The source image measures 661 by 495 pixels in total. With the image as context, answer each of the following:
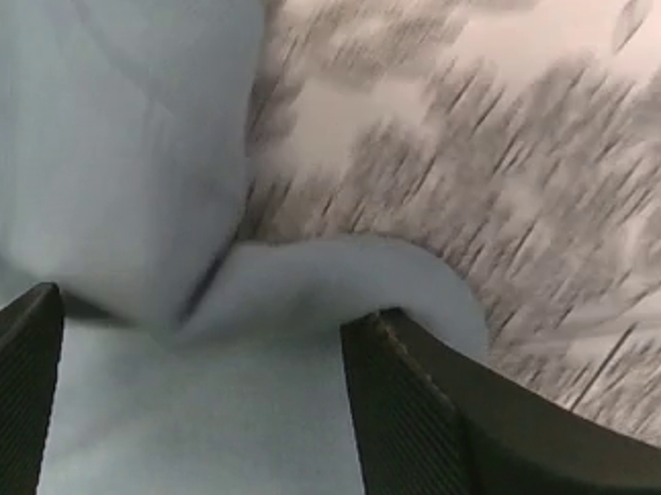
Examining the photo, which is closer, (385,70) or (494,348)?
(385,70)

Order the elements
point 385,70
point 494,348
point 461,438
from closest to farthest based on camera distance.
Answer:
point 461,438
point 385,70
point 494,348

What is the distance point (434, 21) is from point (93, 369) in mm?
101

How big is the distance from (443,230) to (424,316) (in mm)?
15

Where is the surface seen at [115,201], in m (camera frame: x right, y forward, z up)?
(-0.040, 0.144, 0.008)

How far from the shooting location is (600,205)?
0.458ft

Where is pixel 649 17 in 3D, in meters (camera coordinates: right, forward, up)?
(0.047, 0.125, 0.034)

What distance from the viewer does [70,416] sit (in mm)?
178

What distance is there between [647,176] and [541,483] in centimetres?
8.4

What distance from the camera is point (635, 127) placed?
0.133 meters

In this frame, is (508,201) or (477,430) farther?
(508,201)

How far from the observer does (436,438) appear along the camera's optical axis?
0.304ft

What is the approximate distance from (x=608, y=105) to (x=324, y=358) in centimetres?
6.9

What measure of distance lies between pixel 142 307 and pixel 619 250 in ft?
0.279

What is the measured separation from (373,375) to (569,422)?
0.040 meters

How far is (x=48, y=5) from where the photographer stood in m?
0.133

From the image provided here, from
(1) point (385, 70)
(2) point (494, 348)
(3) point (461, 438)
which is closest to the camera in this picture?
(3) point (461, 438)

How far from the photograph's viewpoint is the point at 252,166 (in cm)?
14.6

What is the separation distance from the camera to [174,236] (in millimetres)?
146

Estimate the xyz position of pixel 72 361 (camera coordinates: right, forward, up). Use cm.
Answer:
(-5.6, 17.0, -2.5)

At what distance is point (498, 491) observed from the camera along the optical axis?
2.93 inches

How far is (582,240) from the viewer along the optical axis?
0.143 meters
